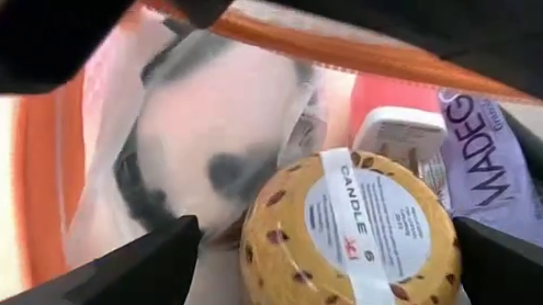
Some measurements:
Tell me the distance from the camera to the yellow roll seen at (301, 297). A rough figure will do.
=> approx. 8 cm
